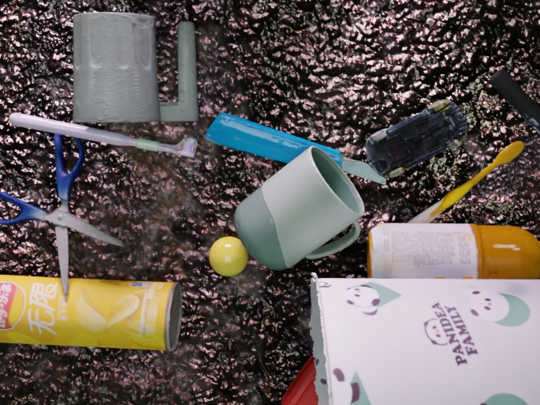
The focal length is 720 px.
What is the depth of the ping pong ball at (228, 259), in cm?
73.8
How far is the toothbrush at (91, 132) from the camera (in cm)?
73.3
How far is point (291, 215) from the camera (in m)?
0.67
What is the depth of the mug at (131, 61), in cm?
71.4
